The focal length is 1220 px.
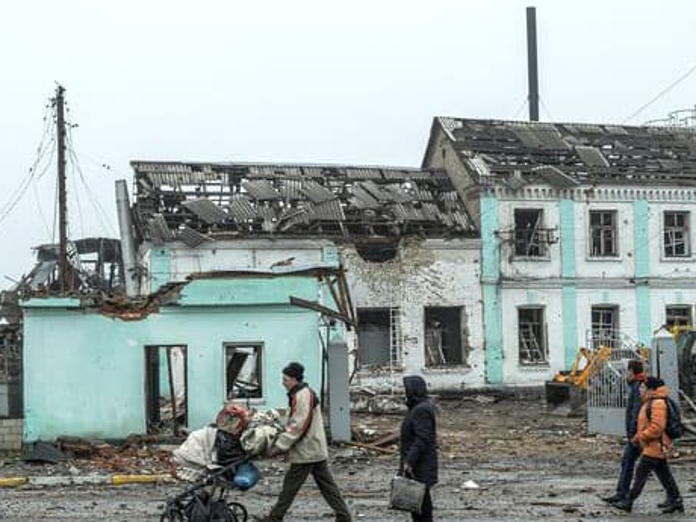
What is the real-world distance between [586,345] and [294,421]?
30.5 metres

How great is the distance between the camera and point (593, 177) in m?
43.4

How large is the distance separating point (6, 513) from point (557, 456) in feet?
39.7

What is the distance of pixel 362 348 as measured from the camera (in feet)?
133

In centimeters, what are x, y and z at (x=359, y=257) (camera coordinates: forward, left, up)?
(4066, -39, 10)

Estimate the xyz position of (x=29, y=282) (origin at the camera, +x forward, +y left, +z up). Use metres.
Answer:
(41.90, 10.79, -0.73)

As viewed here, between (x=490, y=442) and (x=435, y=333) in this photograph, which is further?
(x=435, y=333)

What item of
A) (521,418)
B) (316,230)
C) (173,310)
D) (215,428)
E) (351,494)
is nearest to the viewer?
(215,428)

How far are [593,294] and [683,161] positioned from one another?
7129 millimetres

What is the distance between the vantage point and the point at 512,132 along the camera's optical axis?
4667 centimetres

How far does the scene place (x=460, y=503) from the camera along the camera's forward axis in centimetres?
1618

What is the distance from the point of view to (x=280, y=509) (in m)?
12.9

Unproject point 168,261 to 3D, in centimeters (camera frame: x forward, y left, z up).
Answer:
(3907, 568, -1)

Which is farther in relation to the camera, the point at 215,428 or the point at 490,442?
the point at 490,442

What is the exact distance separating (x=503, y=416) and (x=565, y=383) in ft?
7.36

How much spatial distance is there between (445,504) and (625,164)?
31.3 m

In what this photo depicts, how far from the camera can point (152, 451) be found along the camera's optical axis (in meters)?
23.4

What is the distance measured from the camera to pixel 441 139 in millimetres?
46234

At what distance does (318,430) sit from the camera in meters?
12.9

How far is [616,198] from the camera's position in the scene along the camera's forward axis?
43.3 meters

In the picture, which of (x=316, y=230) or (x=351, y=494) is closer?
(x=351, y=494)

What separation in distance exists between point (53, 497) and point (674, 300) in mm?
30707

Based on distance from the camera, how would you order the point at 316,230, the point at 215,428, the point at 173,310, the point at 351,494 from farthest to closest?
the point at 316,230, the point at 173,310, the point at 351,494, the point at 215,428
